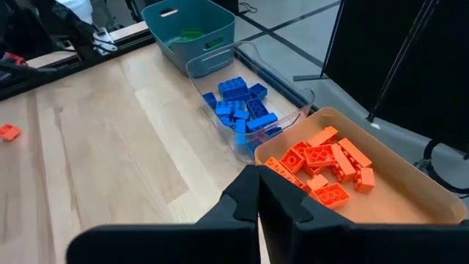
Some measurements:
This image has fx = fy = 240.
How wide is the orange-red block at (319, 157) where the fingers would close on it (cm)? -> Approx. 4.7 cm.
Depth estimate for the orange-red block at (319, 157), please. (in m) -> Approx. 0.420 m.
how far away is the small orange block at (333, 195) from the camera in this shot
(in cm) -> Approx. 37.9 cm.
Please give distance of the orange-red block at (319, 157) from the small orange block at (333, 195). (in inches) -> Approx. 2.8 in.
